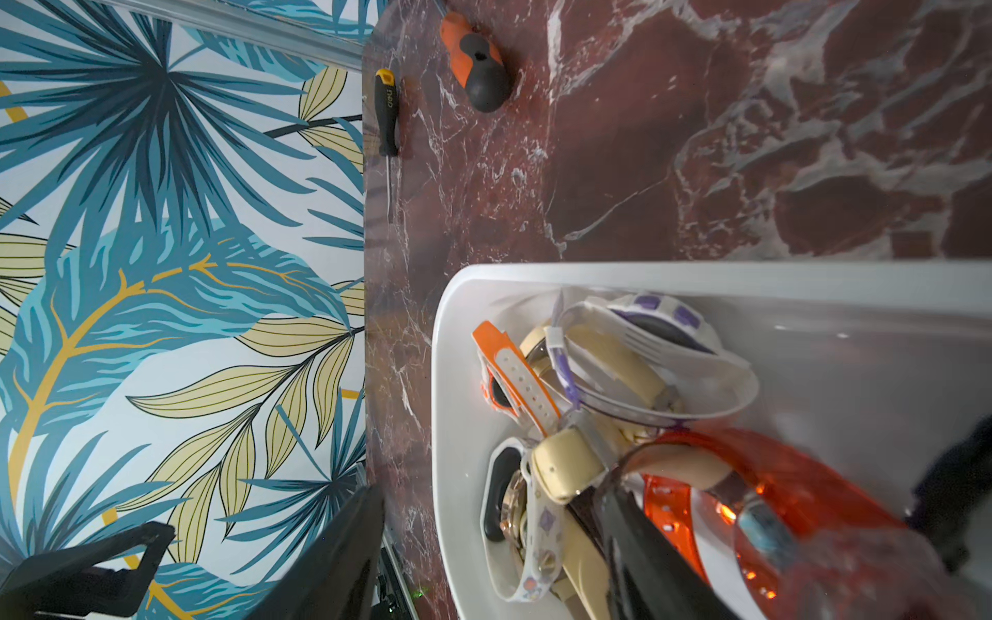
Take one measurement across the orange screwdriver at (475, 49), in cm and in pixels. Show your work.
True span ≈ 2.8 cm
Opposite edges: (450, 62), (491, 42)
Span in the image = √((491 - 450)² + (62 - 42)²) = 46 px
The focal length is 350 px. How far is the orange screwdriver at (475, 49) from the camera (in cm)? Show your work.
Distance = focal length · true span / span in the image = 350 · 2.8 / 46 = 21.3 cm
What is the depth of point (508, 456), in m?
0.189
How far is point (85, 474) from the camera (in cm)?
51.9
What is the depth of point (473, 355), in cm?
18.9
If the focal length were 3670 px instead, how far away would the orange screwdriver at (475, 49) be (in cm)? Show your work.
Distance = focal length · true span / span in the image = 3670 · 2.8 / 46 = 223.4 cm
